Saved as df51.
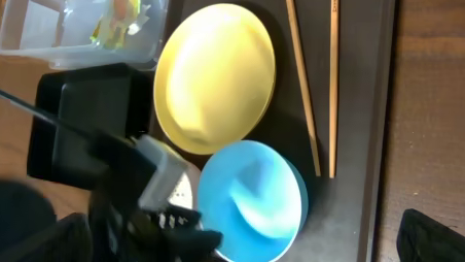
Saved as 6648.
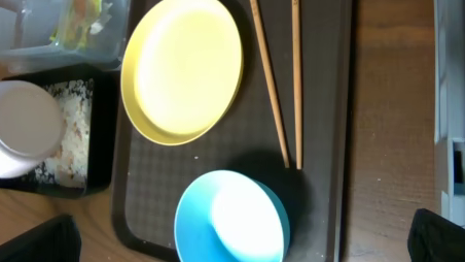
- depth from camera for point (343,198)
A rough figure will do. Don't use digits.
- Thirty centimetres.
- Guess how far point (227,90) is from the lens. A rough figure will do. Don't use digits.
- Thirty-seven centimetres.
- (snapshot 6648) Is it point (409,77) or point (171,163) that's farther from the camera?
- Point (171,163).
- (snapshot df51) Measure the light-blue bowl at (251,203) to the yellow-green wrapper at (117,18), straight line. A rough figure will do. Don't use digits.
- Twenty-eight centimetres.
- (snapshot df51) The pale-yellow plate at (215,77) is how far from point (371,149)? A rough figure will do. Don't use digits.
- Twenty centimetres.
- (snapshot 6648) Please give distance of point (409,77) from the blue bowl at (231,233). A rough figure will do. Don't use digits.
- Twenty-three centimetres.
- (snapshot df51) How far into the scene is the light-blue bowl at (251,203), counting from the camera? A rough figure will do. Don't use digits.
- Thirty-six centimetres.
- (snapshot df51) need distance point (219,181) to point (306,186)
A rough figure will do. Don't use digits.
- Nine centimetres.
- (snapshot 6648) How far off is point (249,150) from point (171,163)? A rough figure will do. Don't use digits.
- Eleven centimetres.
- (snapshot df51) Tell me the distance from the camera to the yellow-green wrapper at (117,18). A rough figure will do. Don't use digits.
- Forty-two centimetres.
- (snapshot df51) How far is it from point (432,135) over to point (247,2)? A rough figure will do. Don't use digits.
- Twenty-five centimetres.
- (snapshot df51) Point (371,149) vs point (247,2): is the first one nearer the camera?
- Yes.
